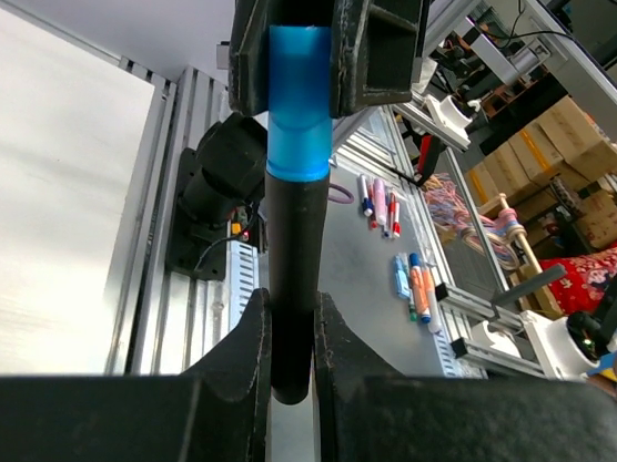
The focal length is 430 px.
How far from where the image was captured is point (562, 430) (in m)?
0.032

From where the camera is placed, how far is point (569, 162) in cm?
318.7

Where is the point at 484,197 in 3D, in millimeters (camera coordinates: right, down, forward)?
(1485, -280, 3667)

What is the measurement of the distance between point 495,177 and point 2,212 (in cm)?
378.8

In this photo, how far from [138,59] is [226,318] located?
0.472 metres

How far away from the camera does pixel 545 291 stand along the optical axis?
9.704 feet

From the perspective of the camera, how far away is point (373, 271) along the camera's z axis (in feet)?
2.312

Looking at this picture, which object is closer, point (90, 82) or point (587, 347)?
point (90, 82)

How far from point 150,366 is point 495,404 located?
41.0 centimetres

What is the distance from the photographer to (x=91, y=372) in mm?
358

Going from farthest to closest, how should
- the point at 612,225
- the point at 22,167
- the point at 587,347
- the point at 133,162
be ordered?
the point at 612,225, the point at 587,347, the point at 133,162, the point at 22,167

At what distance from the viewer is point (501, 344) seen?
2.668 ft

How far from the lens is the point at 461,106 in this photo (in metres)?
1.370

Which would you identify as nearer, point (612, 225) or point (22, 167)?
point (22, 167)

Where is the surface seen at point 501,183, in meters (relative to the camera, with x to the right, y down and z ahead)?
(1.588, -0.393, 3.583)

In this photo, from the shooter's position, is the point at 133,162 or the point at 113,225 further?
the point at 133,162

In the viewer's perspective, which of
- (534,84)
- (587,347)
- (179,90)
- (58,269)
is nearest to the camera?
(58,269)

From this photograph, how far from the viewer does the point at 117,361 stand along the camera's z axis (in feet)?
1.250

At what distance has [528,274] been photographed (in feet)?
7.302

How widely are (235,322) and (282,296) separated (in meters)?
0.374

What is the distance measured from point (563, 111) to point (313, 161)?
3.886 m

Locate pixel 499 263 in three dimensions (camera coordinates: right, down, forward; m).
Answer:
(0.924, 0.156, 2.086)

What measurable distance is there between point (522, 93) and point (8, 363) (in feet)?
15.639
